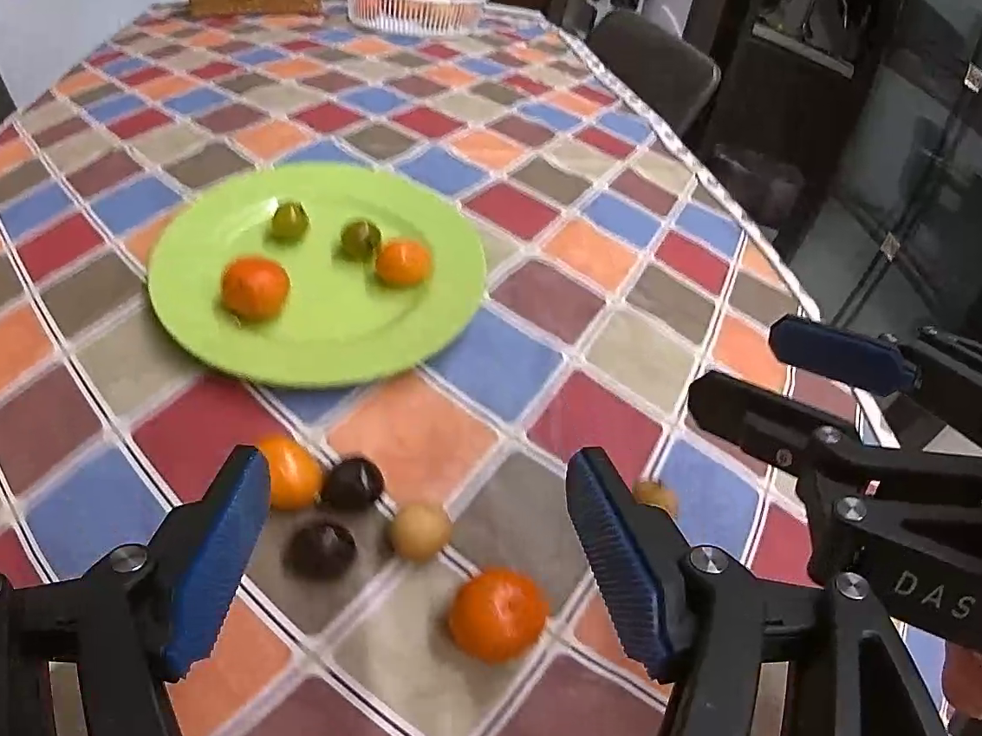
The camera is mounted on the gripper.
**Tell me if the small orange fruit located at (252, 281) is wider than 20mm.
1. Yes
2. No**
1

